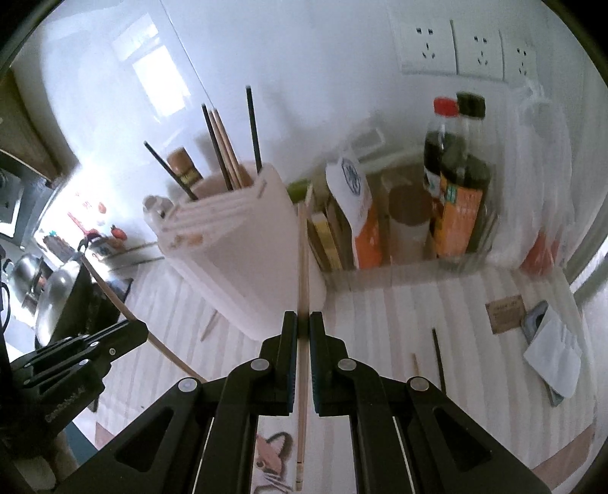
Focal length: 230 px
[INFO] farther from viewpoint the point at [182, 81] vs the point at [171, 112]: the point at [171, 112]
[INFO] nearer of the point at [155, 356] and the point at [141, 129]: the point at [141, 129]
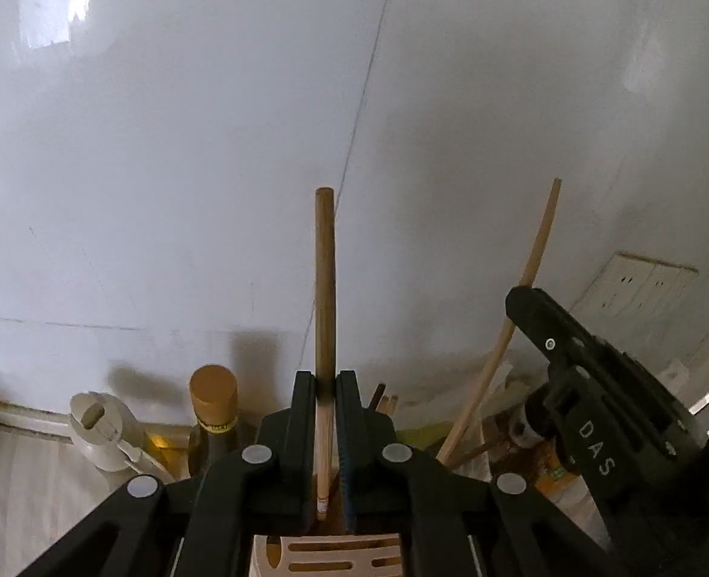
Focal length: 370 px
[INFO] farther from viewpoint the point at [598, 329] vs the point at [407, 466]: the point at [598, 329]
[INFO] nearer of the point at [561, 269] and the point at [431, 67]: the point at [431, 67]
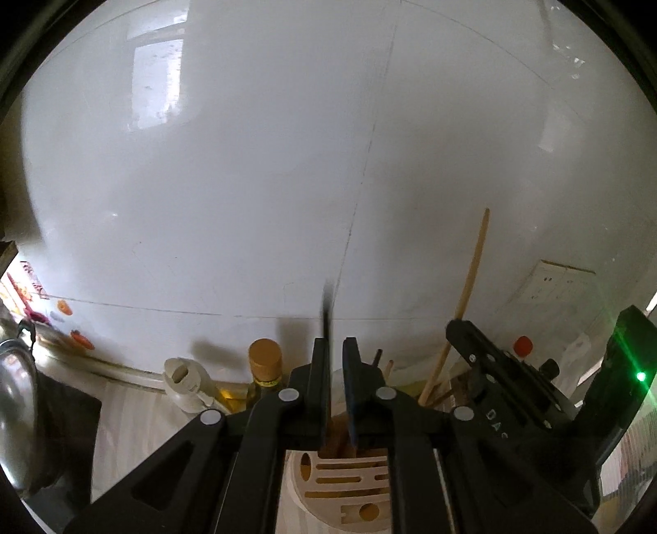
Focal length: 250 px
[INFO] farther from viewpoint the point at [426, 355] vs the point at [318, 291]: the point at [426, 355]
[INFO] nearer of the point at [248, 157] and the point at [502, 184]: the point at [248, 157]
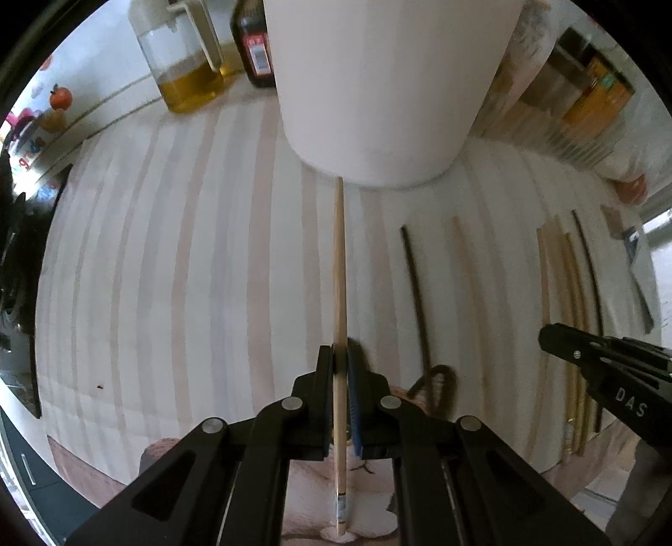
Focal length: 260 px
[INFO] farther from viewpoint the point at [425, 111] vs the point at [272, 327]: the point at [272, 327]
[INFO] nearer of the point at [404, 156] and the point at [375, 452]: the point at [375, 452]
